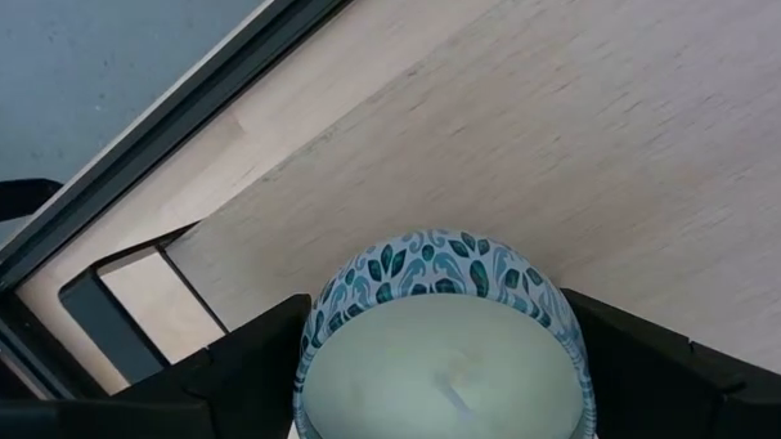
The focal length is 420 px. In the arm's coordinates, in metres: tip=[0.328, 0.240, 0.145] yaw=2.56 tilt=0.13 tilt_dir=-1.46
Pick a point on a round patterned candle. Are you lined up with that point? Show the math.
Round patterned candle: pixel (444, 375)
Going straight down, the gripper lands at: (427, 306)
Error right in the picture ≈ 0.003 m
Error up in the picture ≈ -0.001 m
Picture right, in the arm's axes = (cos(yaw), sin(yaw)) = (cos(2.56), sin(2.56)) = (-0.836, 0.549)
Picture up, in the arm's axes = (-sin(yaw), cos(yaw)) = (-0.549, -0.836)
Move = error right * picture right + error up * picture up = 0.003 * (-0.836, 0.549) + (-0.001) * (-0.549, -0.836) = (-0.002, 0.002) m
Goal = tip + move = (0.328, 0.240) + (-0.002, 0.002) = (0.326, 0.242) m
Distance to move = sqrt((-0.002)^2 + 0.002^2) = 0.003 m
Lined up (within 0.02 m)? 0.003 < 0.02, so yes
